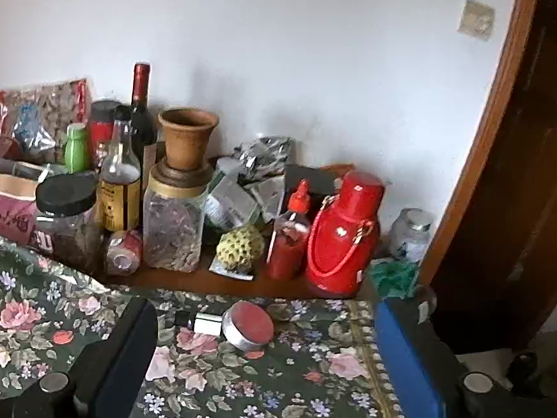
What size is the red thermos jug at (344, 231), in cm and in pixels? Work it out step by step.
Physical size: about 20.0 cm
Edge pixels: (320, 292), (368, 173)
Size in pixels = sqrt((368 - 320)^2 + (292 - 173)^2) = 128 px
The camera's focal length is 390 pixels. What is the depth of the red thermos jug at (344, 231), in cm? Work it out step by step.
Depth = focal length * physical size / size in pixels = 390 * 20.0 / 128 = 60.9 cm
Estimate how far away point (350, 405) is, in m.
0.442
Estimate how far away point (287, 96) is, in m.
0.811
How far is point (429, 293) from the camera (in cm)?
92.7
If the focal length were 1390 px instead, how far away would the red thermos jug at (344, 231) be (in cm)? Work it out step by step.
Depth = focal length * physical size / size in pixels = 1390 * 20.0 / 128 = 217.2 cm
